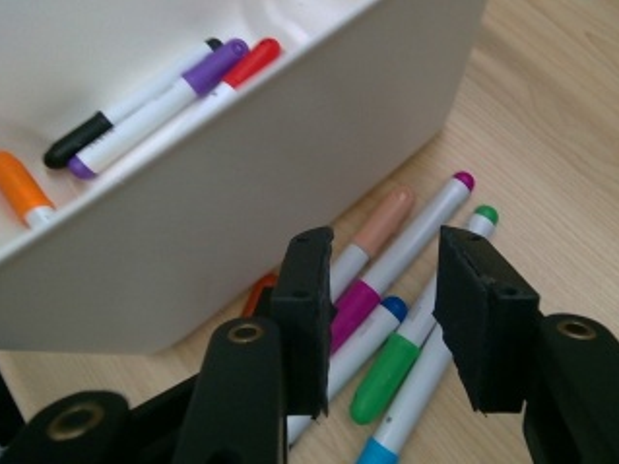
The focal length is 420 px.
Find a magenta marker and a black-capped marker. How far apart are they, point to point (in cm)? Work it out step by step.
Magenta marker: pixel (202, 78), depth ≈ 26.5 cm
Black-capped marker: pixel (94, 129), depth ≈ 25.8 cm
Offset in the image plane ≈ 7.3 cm
Depth offset = 26.5 − 25.8 = 0.7 cm
Total distance = √(offset in the image plane² + depth offset²) = √(7.3² + 0.7²) = 7.3 cm
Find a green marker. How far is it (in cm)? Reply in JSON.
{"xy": [385, 377], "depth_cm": 20.7}
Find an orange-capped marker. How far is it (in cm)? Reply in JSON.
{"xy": [33, 206], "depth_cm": 22.5}
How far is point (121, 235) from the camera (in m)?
0.119
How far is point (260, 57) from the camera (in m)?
0.271
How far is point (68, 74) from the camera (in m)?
0.248
